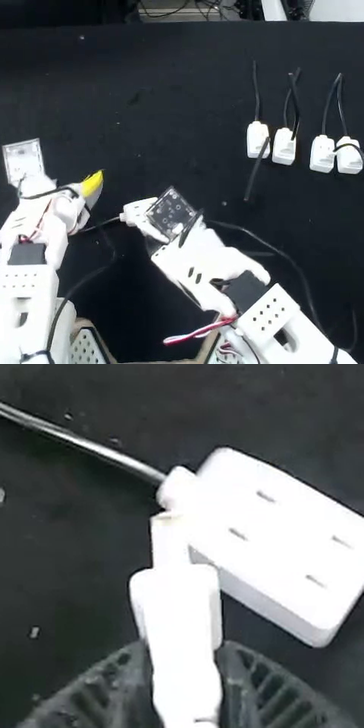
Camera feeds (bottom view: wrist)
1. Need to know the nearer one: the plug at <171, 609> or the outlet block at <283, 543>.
plug
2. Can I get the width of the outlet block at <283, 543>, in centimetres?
3.2
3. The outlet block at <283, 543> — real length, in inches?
2.2
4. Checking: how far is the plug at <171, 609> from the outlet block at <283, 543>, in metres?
0.044
